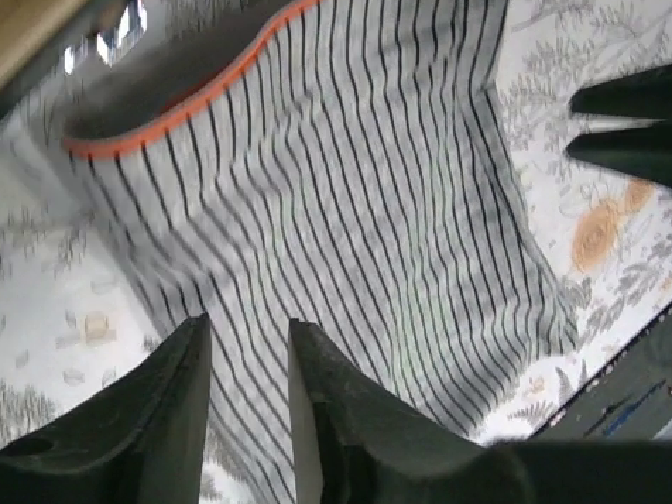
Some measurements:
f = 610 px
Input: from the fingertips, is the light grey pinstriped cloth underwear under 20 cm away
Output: yep
